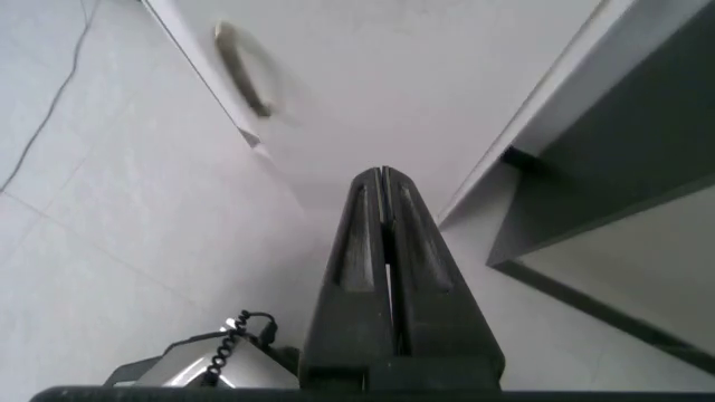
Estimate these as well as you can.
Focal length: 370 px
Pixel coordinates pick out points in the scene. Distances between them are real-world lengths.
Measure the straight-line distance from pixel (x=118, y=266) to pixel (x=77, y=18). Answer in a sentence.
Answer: The Euclidean distance from pixel (x=118, y=266) to pixel (x=77, y=18) measures 0.836 m.
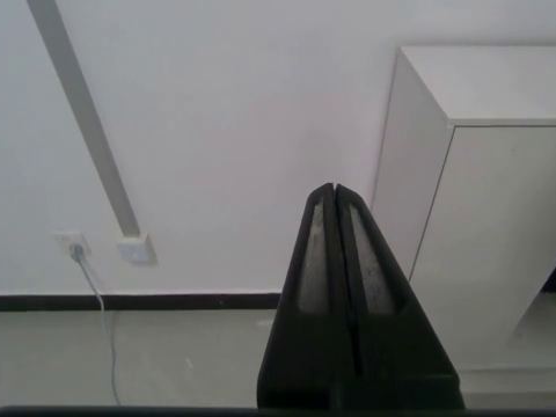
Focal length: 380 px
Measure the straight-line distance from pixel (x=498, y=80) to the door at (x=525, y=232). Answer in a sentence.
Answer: The Euclidean distance from pixel (x=498, y=80) to the door at (x=525, y=232) measures 0.213 m.
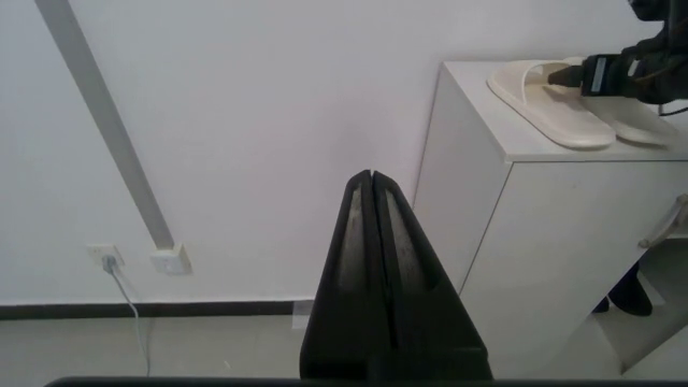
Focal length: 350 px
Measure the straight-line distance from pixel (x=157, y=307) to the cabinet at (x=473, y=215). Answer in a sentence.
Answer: The Euclidean distance from pixel (x=157, y=307) to the cabinet at (x=473, y=215) measures 0.884 m.
